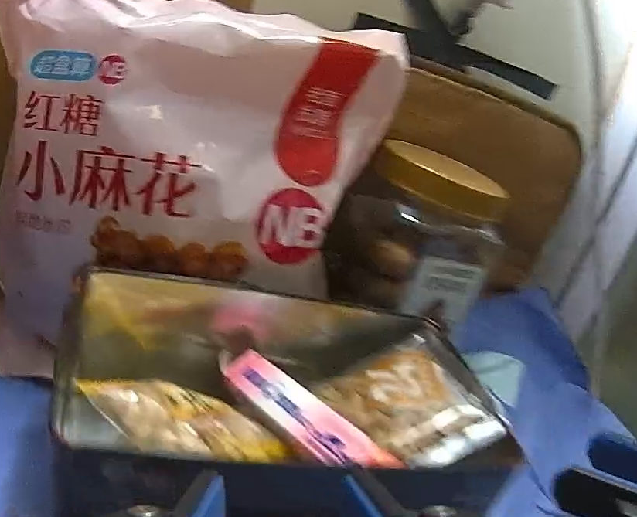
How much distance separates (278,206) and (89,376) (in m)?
0.149

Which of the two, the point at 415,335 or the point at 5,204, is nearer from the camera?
the point at 5,204

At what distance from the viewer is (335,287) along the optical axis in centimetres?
39.4

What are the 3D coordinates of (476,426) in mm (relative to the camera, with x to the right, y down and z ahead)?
(76, 78, 260)

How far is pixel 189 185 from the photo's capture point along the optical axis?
29.2 cm

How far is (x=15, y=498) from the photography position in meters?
0.225

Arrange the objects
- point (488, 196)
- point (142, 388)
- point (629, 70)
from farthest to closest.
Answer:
point (629, 70) > point (488, 196) > point (142, 388)

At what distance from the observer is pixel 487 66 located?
447 mm

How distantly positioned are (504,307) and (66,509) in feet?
1.570

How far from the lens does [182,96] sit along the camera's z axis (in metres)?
0.285

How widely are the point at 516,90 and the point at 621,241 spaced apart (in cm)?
20.0

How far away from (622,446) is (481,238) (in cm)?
18.2

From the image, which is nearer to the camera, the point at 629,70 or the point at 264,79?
the point at 264,79

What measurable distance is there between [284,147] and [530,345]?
337 mm

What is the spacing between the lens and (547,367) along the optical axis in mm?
509

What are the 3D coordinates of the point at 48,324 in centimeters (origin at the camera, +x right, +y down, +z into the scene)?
(-15.6, 3.4, 30.6)

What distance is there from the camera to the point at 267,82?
0.309m

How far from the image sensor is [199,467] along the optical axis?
185 millimetres

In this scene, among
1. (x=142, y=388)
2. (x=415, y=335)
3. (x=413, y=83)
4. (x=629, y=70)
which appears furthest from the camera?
(x=629, y=70)

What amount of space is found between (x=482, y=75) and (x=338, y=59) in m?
0.181

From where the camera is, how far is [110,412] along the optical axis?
19.1 centimetres

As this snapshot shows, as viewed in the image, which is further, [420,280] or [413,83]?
[413,83]

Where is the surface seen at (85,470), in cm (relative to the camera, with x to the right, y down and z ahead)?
(-8.0, 7.0, 17.5)
